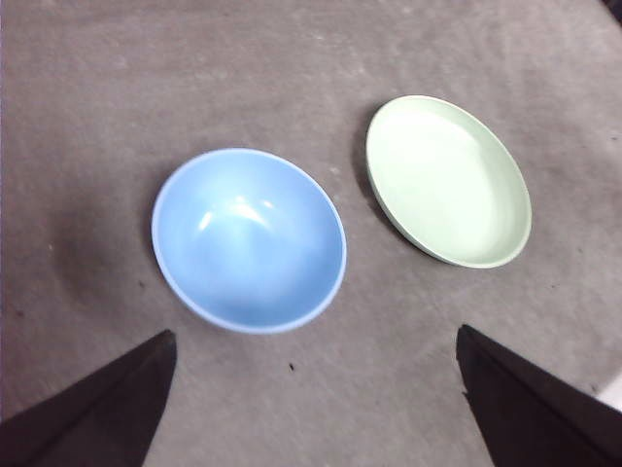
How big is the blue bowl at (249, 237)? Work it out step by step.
True span ≈ 13.8 cm
Opposite edges: (153, 241), (345, 241)
Apparent span = 345 − 153 = 192 px
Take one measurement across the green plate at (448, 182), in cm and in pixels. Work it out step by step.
True span ≈ 20.2 cm
Opposite edges: (377, 112), (517, 253)
Apparent span = √((517 − 377)² + (253 − 112)²) = 199 px
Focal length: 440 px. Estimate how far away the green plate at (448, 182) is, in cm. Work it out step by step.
Distance from the camera = focal length × true span ÷ apparent span = 440 × 20.2 ÷ 199 = 44.7 cm
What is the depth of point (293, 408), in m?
0.323
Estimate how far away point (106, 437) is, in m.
0.089
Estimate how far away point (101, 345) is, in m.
0.290
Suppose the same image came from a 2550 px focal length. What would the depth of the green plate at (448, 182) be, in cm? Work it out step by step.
Distance from the camera = focal length × true span ÷ apparent span = 2550 × 20.2 ÷ 199 = 258.8 cm
